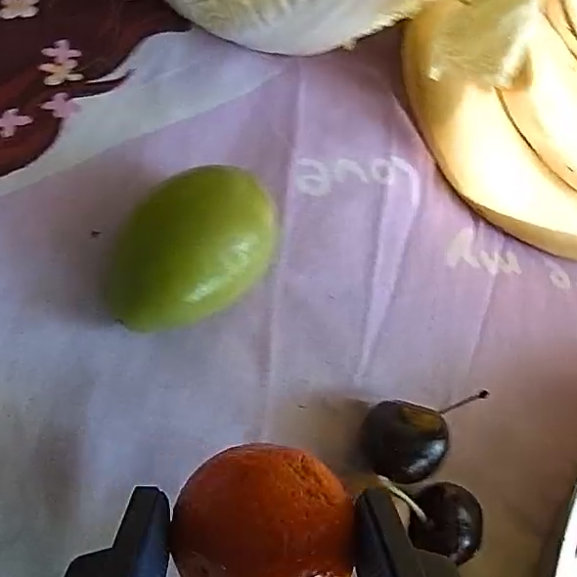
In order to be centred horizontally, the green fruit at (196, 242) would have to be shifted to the right.
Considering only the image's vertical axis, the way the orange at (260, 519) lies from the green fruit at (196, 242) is down.
